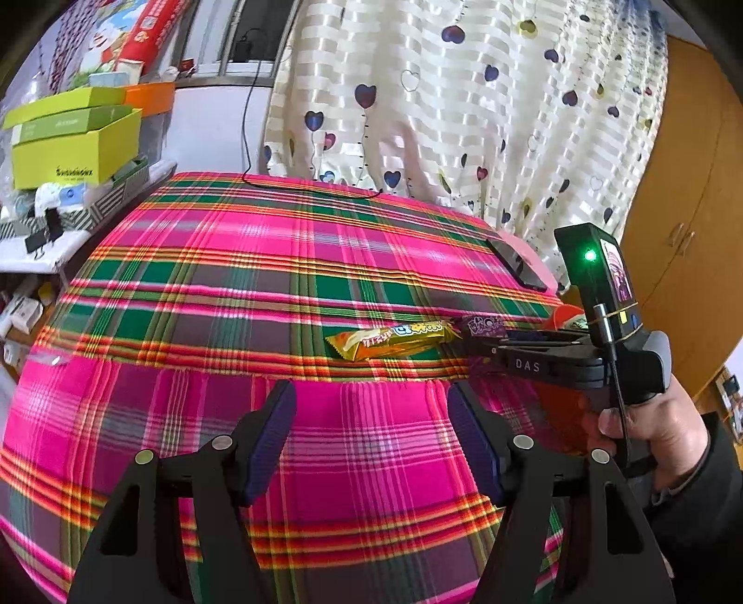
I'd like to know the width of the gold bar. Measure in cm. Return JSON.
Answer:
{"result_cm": 2.9}
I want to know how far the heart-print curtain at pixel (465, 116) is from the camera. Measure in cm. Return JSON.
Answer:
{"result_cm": 56.8}
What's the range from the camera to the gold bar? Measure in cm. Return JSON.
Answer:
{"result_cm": 23.8}
